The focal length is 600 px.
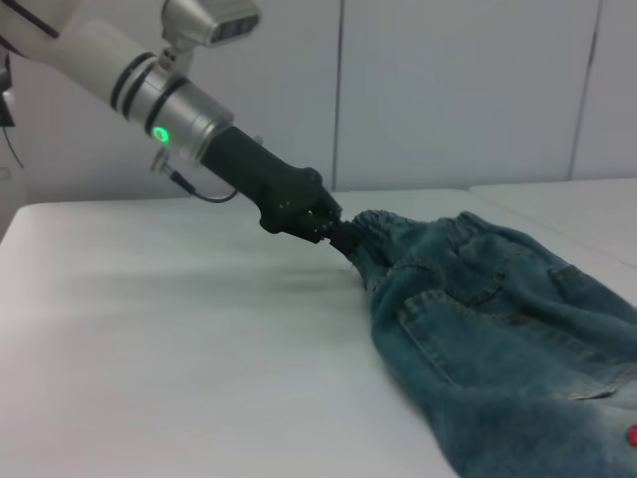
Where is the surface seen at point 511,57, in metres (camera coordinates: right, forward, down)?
(0.258, 0.842, -0.254)

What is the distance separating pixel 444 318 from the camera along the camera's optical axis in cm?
42.9

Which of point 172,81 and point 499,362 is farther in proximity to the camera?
point 172,81

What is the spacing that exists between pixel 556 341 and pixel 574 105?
0.589 m

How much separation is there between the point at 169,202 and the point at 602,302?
525mm

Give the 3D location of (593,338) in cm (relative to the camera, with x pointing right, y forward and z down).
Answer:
(17.9, 40.5, 6.5)

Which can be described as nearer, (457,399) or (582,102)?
(457,399)

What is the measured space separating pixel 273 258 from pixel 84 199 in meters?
0.335

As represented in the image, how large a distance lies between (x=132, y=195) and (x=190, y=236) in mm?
194

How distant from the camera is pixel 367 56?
0.791 meters

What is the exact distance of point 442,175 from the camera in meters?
0.882

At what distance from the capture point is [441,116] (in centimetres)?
84.8

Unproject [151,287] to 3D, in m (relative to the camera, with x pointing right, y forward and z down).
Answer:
(-0.147, 0.515, 0.040)

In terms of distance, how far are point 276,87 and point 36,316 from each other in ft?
1.433

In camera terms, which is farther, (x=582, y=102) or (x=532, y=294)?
(x=582, y=102)

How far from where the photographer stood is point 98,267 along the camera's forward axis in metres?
0.554

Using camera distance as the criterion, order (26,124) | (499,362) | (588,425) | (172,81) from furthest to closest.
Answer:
(26,124), (172,81), (499,362), (588,425)

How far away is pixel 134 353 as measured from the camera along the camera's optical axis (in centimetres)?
40.6

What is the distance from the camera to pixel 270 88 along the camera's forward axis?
77.5 cm

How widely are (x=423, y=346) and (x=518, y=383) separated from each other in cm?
6.6

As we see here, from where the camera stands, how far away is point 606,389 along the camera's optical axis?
34.7 cm

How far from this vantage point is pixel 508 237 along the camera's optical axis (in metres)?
0.505

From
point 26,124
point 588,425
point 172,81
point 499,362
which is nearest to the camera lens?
point 588,425
